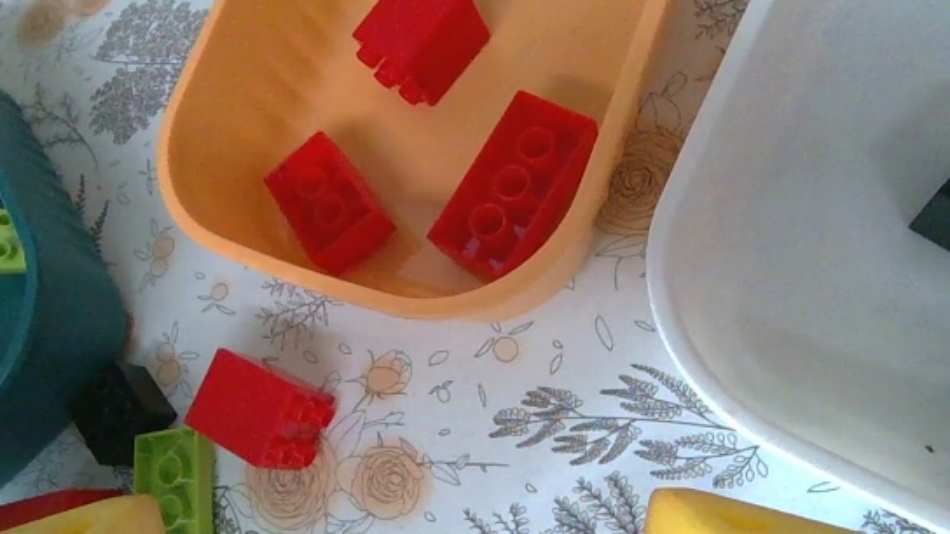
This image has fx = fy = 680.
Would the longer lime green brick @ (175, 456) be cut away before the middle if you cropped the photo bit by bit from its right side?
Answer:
no
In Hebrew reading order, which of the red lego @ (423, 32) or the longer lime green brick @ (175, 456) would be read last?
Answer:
the longer lime green brick
